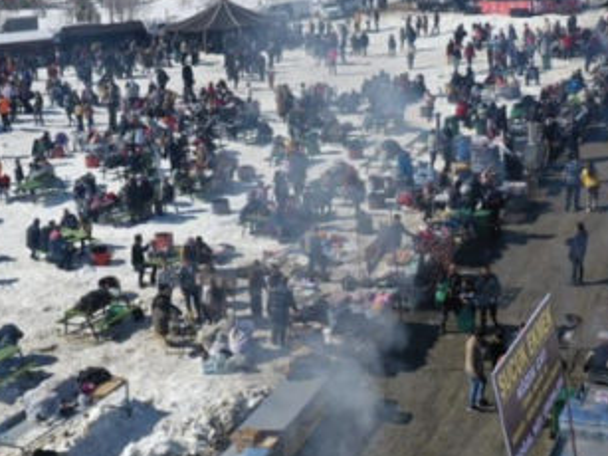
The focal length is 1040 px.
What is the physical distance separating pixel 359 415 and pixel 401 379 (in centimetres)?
135

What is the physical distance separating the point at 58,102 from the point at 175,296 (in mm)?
18463

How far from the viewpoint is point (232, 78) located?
38468 millimetres

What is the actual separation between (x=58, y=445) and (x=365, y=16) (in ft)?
140

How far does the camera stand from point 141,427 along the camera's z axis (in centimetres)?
1474

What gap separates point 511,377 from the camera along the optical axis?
32.6ft

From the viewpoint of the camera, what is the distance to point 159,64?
41261 millimetres

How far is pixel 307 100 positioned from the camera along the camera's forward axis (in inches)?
1278

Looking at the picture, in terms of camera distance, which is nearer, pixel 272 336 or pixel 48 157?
pixel 272 336

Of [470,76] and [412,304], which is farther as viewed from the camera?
[470,76]

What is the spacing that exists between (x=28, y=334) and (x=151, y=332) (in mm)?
2388

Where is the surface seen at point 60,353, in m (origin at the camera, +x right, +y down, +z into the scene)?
(-4.15, 2.14, 17.64)

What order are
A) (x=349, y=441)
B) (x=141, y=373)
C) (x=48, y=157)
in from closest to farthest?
(x=349, y=441) → (x=141, y=373) → (x=48, y=157)

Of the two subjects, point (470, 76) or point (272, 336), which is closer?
point (272, 336)

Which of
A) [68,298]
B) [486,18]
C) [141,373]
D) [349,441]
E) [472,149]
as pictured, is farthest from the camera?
[486,18]

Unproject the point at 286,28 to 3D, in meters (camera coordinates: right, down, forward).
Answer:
(-0.81, -8.98, 46.58)

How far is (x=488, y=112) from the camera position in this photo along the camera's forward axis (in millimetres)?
27999

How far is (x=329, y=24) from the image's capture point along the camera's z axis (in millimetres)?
46972

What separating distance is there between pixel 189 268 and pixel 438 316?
14.4ft

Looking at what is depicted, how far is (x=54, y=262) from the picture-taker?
2203cm

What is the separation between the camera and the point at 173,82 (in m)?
40.4

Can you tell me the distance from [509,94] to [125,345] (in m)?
19.0

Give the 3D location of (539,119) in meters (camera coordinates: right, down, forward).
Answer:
(6.12, -2.80, 26.92)
